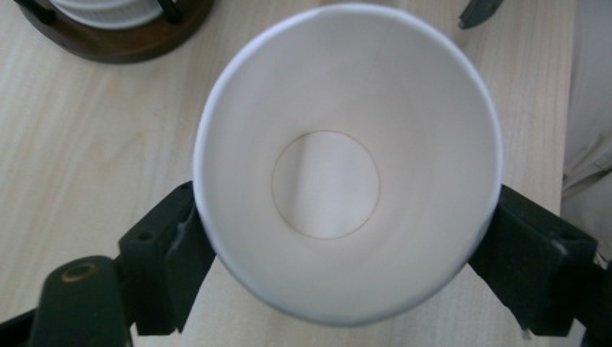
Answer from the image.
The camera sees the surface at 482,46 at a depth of 7.5 in.
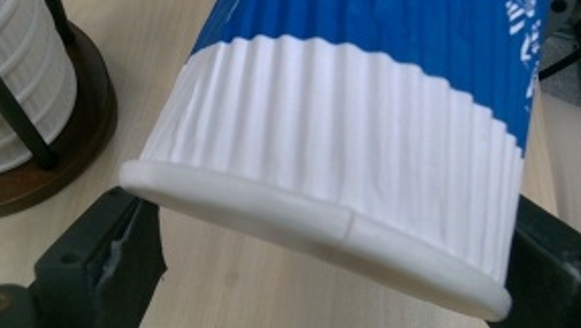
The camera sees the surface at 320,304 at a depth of 7.0 in.
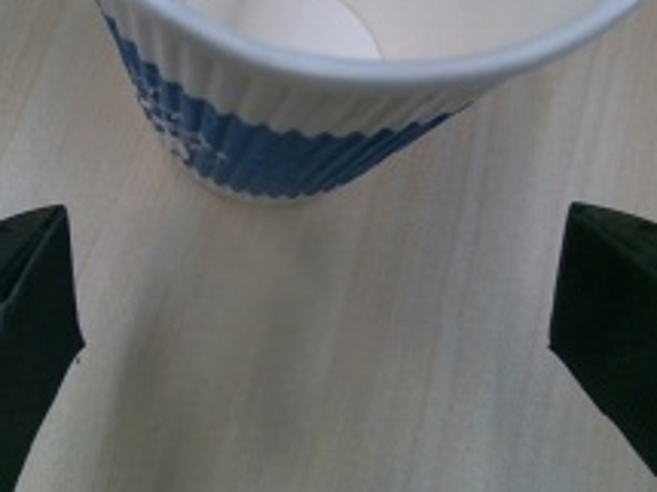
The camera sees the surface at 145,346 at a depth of 5.4 in.
